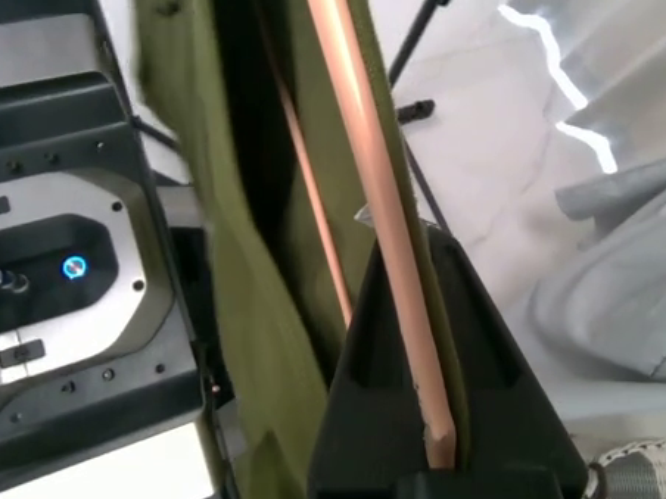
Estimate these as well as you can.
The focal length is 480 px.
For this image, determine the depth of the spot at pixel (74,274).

351 mm, roughly.

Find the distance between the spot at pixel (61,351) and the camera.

Close to 329 mm.

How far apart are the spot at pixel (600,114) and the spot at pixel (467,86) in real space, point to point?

378 mm or so.

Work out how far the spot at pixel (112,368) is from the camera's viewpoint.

344 mm.

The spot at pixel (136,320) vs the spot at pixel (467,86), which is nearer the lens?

The spot at pixel (136,320), I think.

